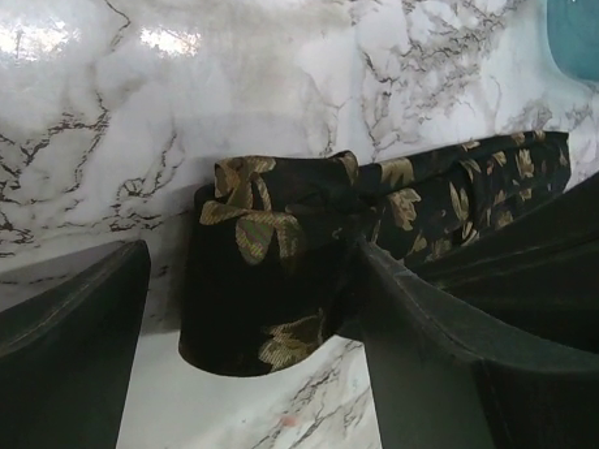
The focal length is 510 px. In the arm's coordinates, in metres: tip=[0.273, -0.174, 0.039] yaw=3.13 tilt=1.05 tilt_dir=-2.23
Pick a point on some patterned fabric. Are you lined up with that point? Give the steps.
Patterned fabric: pixel (279, 221)
Going straight down, the gripper lands at: (247, 253)
Gap right in the picture ≈ -0.003 m
Gap up in the picture ≈ 0.011 m
Picture right, in the arm's axes = (cos(yaw), sin(yaw)) = (cos(3.13), sin(3.13)) = (-1.000, 0.012)
Picture up, in the arm's axes = (-sin(yaw), cos(yaw)) = (-0.012, -1.000)
Move = gap right * picture right + gap up * picture up = -0.003 * (-1.000, 0.012) + 0.011 * (-0.012, -1.000) = (0.003, -0.011) m
New position = tip + move = (0.273, -0.174) + (0.003, -0.011) = (0.276, -0.185) m
Distance to move = sqrt(0.003^2 + (-0.011)^2) = 0.011 m
Lined up (within 0.02 m)? 0.011 < 0.02, so yes
